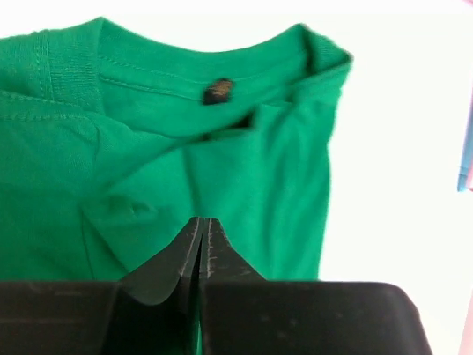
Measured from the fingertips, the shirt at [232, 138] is 8.5 centimetres away.
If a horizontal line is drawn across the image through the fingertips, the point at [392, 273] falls below it.
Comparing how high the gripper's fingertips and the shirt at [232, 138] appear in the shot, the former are lower.
